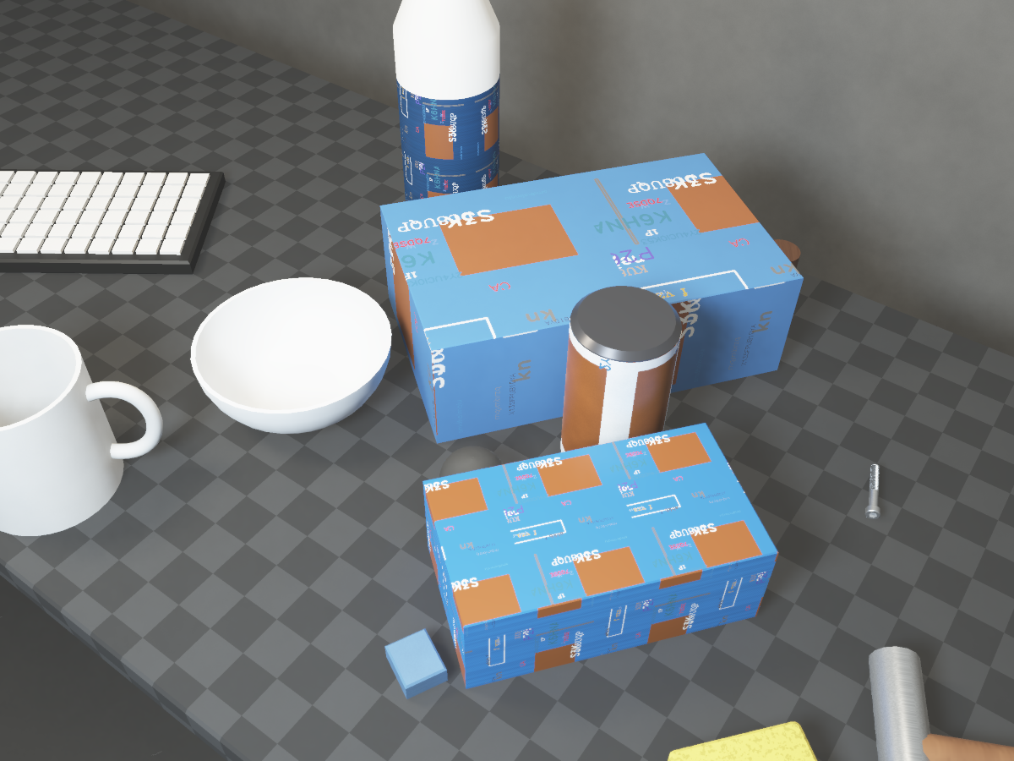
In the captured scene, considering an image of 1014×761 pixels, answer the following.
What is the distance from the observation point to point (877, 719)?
0.52 metres

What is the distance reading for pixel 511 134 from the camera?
1210 millimetres

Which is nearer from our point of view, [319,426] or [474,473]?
[474,473]

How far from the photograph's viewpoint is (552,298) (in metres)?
0.65

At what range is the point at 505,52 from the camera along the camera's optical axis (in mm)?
1141

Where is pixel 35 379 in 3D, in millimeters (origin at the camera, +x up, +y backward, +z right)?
(1, -640, -305)

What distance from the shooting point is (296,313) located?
0.72 metres

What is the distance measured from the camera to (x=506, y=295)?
647mm

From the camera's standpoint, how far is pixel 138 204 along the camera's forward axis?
2.739ft

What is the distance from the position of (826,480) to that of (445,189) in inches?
13.74

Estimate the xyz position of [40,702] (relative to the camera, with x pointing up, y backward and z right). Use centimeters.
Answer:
(-40.6, -124.8, -58.9)

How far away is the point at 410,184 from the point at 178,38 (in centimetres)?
47.3

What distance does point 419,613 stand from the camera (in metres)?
0.58

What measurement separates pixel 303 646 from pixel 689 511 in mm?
232

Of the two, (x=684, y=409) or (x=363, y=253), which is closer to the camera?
(x=684, y=409)

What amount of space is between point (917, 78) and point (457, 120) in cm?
44.2

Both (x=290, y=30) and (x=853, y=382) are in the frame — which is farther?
(x=290, y=30)
